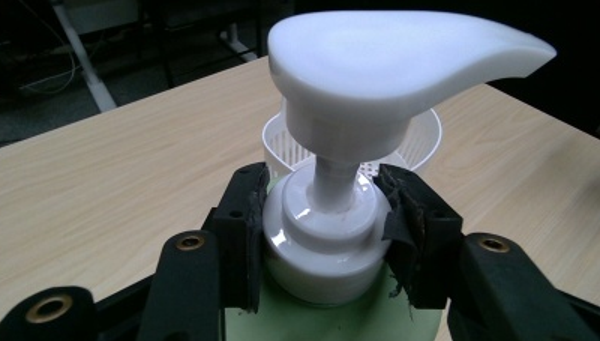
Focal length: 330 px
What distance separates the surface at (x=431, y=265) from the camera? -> 78 millimetres
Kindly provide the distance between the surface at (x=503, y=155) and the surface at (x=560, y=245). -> 128 millimetres
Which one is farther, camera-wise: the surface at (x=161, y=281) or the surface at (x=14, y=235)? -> the surface at (x=14, y=235)
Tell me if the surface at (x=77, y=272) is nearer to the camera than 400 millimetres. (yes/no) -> yes
